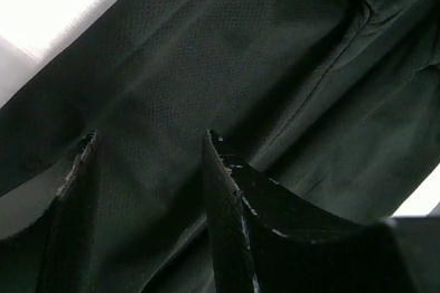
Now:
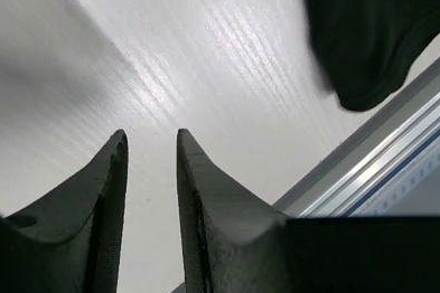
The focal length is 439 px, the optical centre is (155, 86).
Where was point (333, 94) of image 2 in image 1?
out of view
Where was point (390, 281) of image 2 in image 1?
on the gripper
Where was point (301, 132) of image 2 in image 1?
out of view
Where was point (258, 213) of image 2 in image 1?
on the gripper
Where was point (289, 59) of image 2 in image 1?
out of view
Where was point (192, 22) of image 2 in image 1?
out of view
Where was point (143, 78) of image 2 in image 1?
out of view
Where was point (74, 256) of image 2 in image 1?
on the gripper
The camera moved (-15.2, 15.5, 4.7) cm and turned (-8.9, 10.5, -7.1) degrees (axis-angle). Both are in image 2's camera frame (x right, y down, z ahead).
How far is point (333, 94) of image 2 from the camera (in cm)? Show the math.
In image 1: out of view, so can't triangulate
Depth ≈ 24.8 cm
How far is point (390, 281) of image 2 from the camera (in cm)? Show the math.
In image 1: it moves with the camera, so can't triangulate
Depth ≈ 3.2 cm
